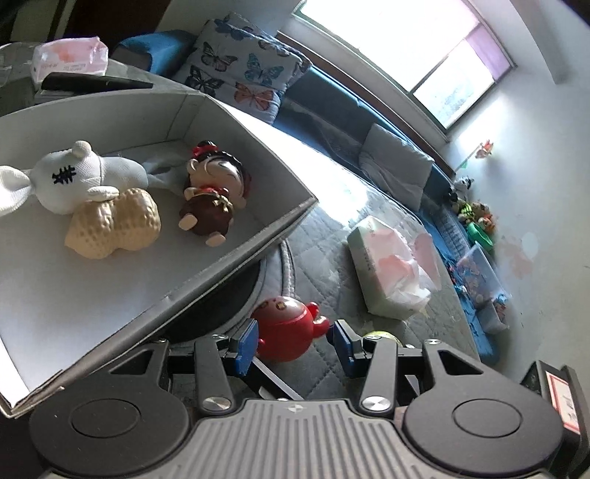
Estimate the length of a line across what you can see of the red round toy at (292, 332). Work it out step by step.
Real span ≈ 4.3 cm
Edge pixels: (287, 297), (296, 358)
Span in the image = √((296 − 287)² + (358 − 297)²) = 62 px
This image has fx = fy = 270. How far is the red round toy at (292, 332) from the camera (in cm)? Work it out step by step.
Distance = focal length × real span / span in the image = 270 × 4.3 / 62 = 18.7 cm
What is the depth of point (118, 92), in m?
0.174
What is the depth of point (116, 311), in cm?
15.0
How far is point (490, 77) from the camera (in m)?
1.992
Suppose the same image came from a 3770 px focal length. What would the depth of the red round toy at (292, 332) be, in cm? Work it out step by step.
Distance = focal length × real span / span in the image = 3770 × 4.3 / 62 = 261.5 cm
